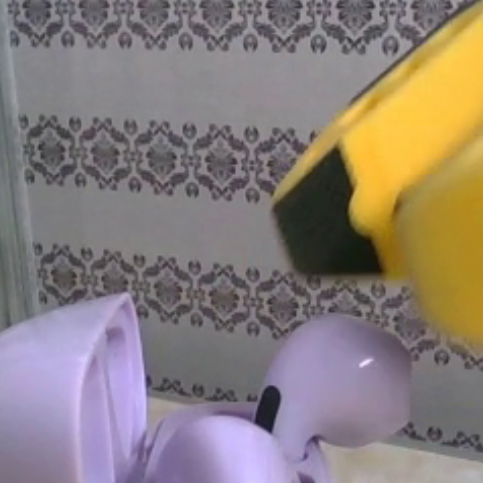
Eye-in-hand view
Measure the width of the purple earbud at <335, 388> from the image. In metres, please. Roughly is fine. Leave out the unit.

0.02

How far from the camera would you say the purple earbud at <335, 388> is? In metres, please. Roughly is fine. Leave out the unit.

0.09

